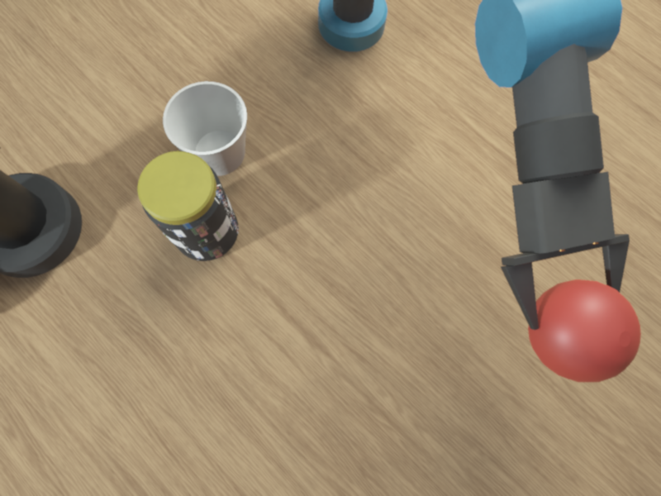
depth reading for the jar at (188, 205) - 45.1 centimeters
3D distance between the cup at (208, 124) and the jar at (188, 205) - 19.4 centimeters
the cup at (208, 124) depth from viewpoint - 60.8 centimeters
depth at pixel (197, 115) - 58.7 centimeters
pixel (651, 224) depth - 60.2 centimeters
